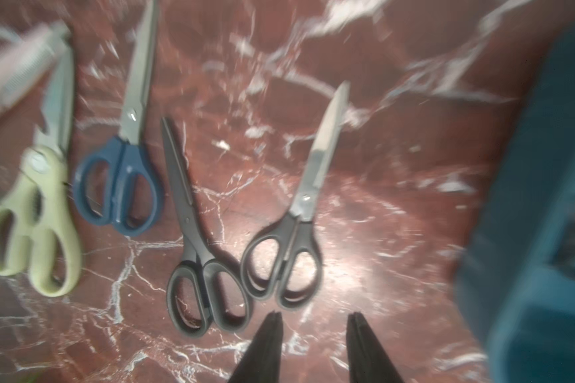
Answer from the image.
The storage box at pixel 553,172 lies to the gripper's right.
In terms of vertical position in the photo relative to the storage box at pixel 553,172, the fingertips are further down.
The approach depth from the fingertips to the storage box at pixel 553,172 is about 40 mm.
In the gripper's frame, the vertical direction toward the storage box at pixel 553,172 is up.
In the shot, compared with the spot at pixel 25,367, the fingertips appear higher.
